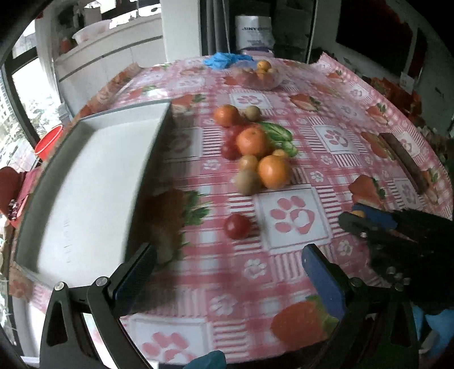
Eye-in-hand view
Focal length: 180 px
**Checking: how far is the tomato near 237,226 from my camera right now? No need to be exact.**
approx. 6 inches

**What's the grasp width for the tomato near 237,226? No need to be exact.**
approx. 1 inch

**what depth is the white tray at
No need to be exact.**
approx. 8 inches

